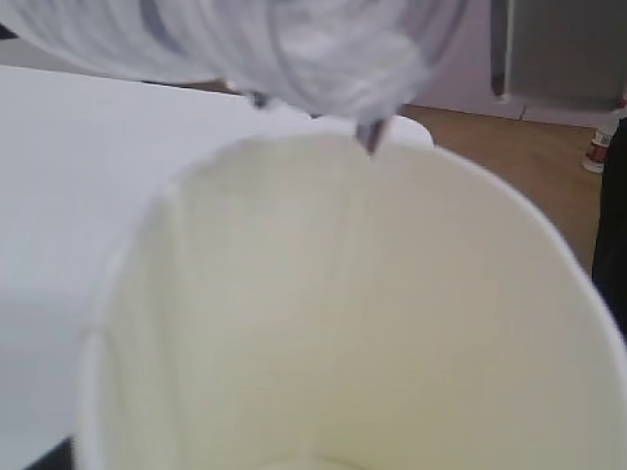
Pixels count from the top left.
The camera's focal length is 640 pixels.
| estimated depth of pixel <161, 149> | 42.6 cm |
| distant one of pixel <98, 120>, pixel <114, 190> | pixel <98, 120> |
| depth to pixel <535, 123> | 223.3 cm |
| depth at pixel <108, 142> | 42.5 cm |
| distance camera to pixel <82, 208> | 36.5 cm |
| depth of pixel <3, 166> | 38.9 cm |
